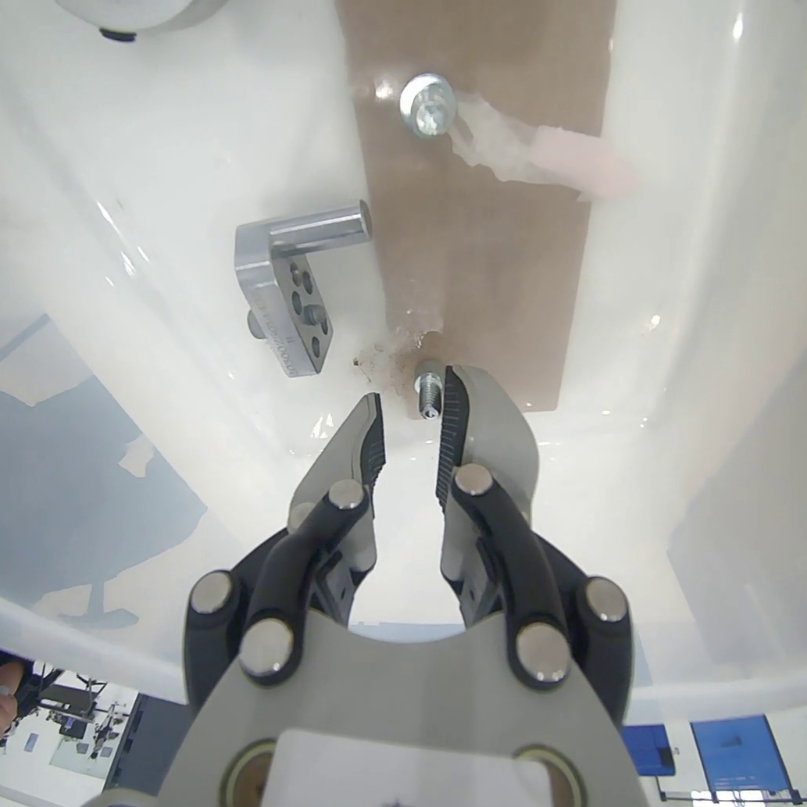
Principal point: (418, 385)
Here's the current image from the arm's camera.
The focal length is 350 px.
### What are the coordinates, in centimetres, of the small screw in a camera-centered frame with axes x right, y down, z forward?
(0.4, 0.1, 13.0)

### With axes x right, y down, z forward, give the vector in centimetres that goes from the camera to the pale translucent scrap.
(4.0, -6.2, 9.6)

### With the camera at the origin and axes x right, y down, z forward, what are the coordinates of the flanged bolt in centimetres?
(0.3, -7.0, 8.7)

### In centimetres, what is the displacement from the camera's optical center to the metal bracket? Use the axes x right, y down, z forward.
(-3.8, -2.1, 9.9)

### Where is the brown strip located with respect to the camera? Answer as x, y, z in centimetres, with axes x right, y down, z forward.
(2.4, -3.7, 11.7)

